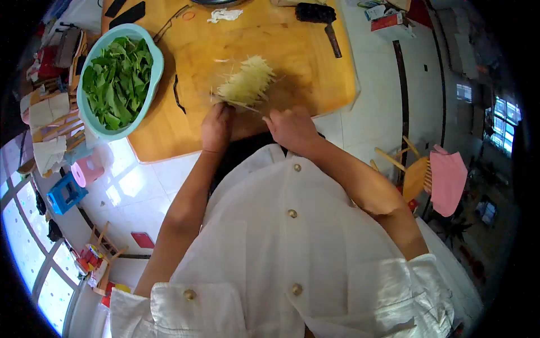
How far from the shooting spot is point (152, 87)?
29.3 centimetres

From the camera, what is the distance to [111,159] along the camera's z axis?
4.524ft

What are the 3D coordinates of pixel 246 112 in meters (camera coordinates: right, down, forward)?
(-0.041, -0.136, 0.434)

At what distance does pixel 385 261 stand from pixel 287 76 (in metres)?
0.44

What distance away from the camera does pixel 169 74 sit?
0.37 metres

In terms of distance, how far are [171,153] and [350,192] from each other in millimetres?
490

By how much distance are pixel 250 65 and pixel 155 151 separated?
383mm

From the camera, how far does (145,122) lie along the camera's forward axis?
430mm

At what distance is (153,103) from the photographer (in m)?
0.40

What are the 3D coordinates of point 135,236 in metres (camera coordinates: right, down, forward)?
(-1.777, 1.002, 1.787)

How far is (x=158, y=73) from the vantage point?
282mm

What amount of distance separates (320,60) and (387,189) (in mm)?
382

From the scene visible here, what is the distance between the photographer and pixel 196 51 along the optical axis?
1.172 feet

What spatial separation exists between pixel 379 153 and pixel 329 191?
164.9cm

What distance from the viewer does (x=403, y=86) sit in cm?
114.1

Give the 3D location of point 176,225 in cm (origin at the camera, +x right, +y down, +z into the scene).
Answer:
(-16.2, 11.4, 28.4)

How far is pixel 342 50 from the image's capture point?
1.344 feet
